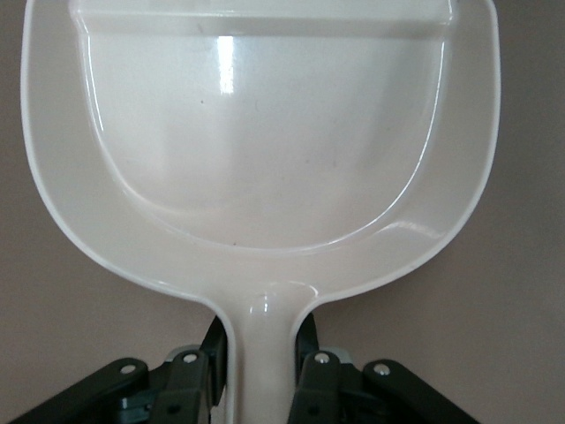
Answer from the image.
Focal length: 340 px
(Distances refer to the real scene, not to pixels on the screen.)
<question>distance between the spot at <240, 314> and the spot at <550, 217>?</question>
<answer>approx. 19.7 centimetres</answer>
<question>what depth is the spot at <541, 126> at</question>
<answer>approx. 20.7 centimetres</answer>
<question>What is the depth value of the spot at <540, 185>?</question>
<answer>approx. 20.8 centimetres</answer>
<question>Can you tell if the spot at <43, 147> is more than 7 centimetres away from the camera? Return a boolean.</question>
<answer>true</answer>
